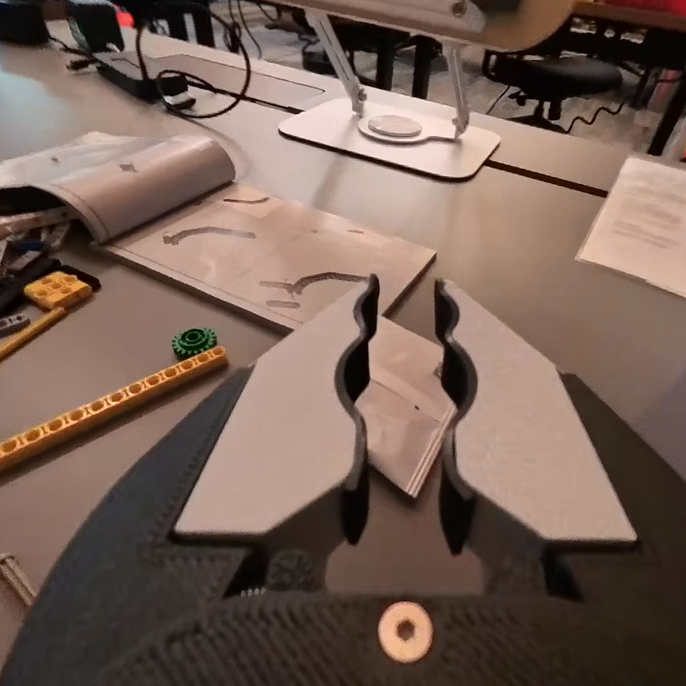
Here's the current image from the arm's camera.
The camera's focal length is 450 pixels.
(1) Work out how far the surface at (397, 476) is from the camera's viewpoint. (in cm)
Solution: approx. 19.1 cm
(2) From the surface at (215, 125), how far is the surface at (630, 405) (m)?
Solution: approx. 0.484 m
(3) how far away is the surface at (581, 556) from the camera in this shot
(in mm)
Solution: approx. 58 mm
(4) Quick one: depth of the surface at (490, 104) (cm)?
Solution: approx. 296.0 cm
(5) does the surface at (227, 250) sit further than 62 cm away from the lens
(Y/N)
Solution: N
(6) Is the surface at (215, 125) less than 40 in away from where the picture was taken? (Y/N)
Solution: Y
